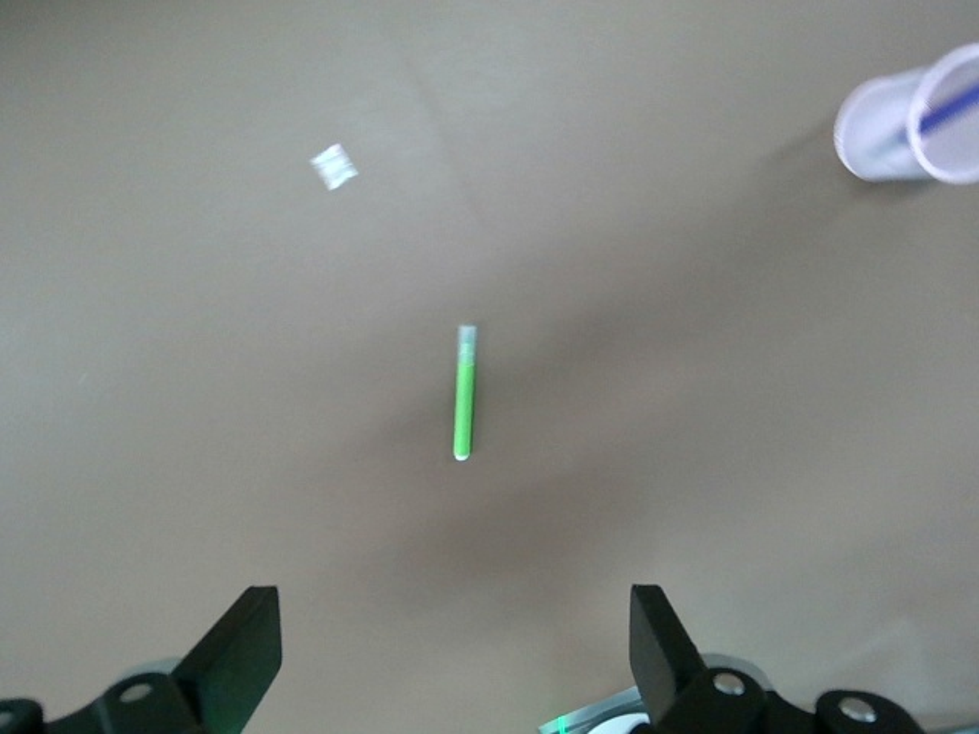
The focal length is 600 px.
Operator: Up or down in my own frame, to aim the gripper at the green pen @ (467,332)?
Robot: up
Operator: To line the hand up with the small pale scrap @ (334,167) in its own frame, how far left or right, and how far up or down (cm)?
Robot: 12.5 cm left / 20.6 cm up
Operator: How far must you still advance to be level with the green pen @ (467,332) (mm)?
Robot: 387 mm
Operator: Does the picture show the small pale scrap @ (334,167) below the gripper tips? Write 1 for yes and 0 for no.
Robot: 0
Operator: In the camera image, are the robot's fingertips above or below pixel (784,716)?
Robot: above
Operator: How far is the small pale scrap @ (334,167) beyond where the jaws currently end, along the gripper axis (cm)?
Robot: 35.3 cm
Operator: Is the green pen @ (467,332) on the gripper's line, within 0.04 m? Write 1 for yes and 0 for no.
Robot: 0
